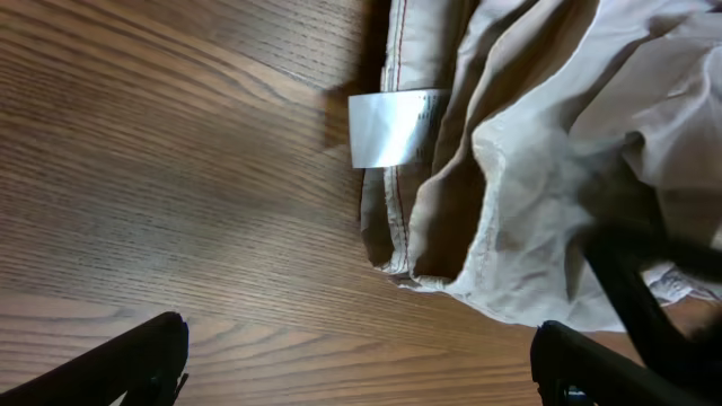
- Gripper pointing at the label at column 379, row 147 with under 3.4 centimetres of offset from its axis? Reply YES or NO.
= YES
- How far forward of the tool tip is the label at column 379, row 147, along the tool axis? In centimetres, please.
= 12.1
